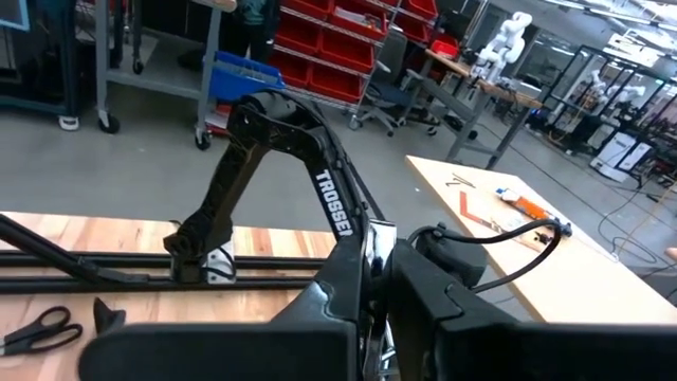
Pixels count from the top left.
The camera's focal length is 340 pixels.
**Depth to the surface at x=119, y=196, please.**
5.6 ft.

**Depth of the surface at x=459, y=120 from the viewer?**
12.2 ft.

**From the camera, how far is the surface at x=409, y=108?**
12.5 ft.

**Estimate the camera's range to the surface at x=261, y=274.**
2.3 ft.

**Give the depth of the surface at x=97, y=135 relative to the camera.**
6.8 ft.

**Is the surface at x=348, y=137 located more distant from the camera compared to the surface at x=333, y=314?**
Yes.

